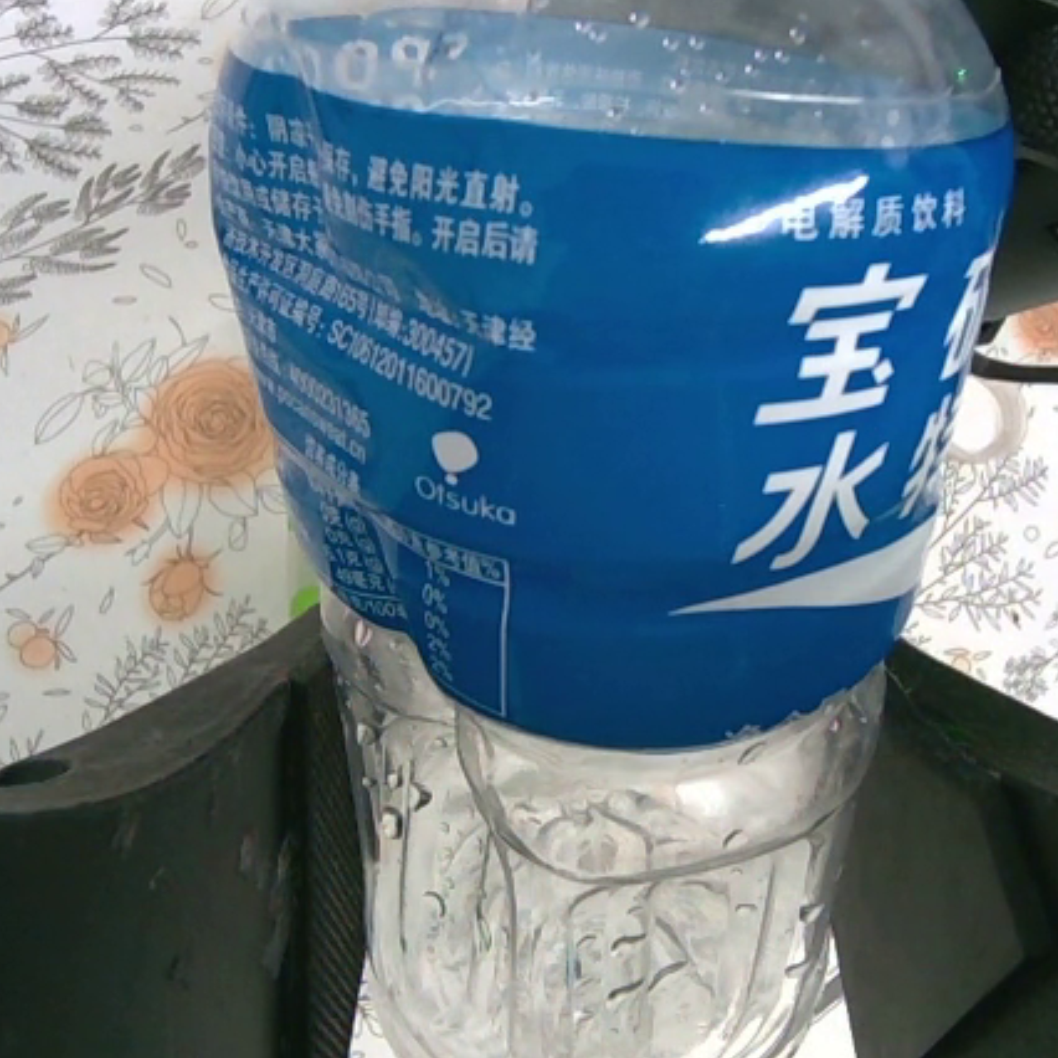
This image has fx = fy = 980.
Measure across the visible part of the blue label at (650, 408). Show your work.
Physical span ≈ 5.5 cm
Endpoints: (246, 333), (939, 463)
Apparent span = √((939 − 246)² + (463 − 333)²) = 705 px
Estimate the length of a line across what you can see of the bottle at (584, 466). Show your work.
Physical span ≈ 5.3 cm
Endpoints: (281, 466), (940, 466)
Apparent span = 940 − 281 = 659 px
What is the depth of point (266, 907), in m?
0.088
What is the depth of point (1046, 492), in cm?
38.7
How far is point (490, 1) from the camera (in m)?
0.061
